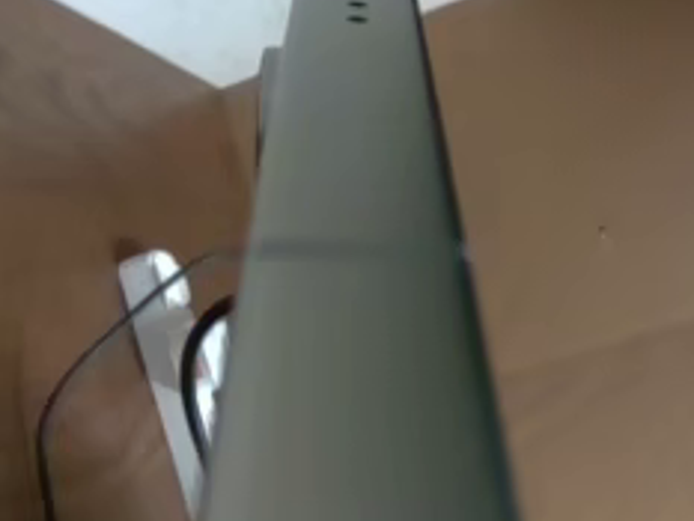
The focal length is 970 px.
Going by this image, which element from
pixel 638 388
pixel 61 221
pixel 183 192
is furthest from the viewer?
pixel 638 388

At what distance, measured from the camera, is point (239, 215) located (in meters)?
1.064

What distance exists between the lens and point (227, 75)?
1076mm

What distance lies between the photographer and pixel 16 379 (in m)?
0.527

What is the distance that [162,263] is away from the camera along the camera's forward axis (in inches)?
27.69

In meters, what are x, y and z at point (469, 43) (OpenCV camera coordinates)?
(0.135, -0.240, 1.048)

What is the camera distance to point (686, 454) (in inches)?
39.87

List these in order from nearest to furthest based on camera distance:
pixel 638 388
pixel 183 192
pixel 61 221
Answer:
pixel 61 221 → pixel 183 192 → pixel 638 388

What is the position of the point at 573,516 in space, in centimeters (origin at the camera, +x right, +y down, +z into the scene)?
(23.8, 26.7, 103.6)

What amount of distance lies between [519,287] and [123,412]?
0.527 meters

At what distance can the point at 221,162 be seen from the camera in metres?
1.051

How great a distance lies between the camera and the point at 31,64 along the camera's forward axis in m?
0.659

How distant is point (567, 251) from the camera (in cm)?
103.3

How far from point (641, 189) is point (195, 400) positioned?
56.4 cm

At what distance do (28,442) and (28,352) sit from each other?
0.052 meters

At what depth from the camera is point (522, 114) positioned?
1038 millimetres

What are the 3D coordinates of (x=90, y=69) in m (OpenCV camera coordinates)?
(-0.203, -0.152, 0.765)

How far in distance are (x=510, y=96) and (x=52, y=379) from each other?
25.17 inches

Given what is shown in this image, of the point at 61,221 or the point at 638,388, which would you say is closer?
the point at 61,221

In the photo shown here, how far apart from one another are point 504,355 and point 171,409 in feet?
1.518

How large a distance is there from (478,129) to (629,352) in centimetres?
28.6
